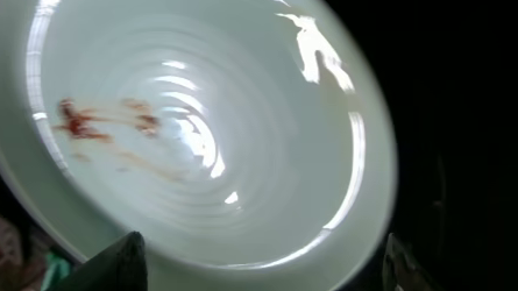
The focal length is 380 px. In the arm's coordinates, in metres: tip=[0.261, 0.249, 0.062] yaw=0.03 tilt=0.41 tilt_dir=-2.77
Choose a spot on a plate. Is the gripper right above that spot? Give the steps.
Plate: at (177, 99)
Where the gripper would land: (331, 125)
Gap right in the picture ≈ -0.067 m
Gap up in the picture ≈ 0.001 m
Picture right, in the arm's axes = (cos(yaw), sin(yaw)) = (cos(0.03), sin(0.03)) = (1.000, 0.030)
Picture up, in the arm's axes = (-sin(yaw), cos(yaw)) = (-0.030, 1.000)
Move = gap right × picture right + gap up × picture up = -0.067 × (1.000, 0.030) + 0.001 × (-0.030, 1.000) = (-0.067, -0.001) m
Target = tip + move = (0.261, 0.249) + (-0.067, -0.001) = (0.194, 0.248) m
Distance to move = √((-0.067)² + (-0.001)²) = 0.067 m
Lined up (within 0.02 m)? 0.067 ≥ 0.02, so no
